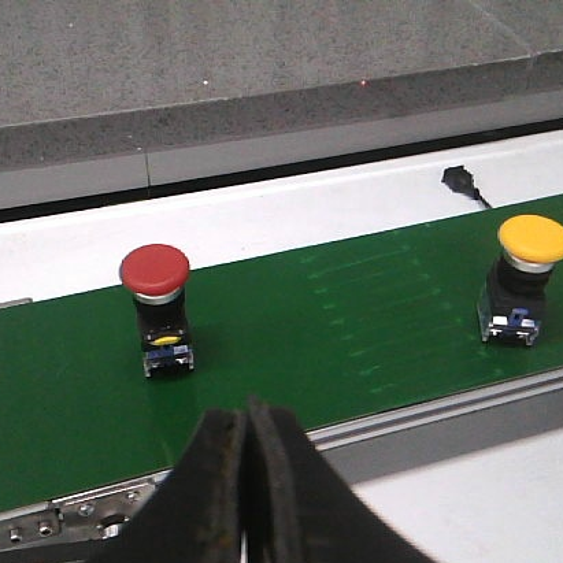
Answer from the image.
the red button at pixel (154,270) est. width (centimeters) ... 4
estimated depth of the yellow button at pixel (534,239) (centimeters) ... 39
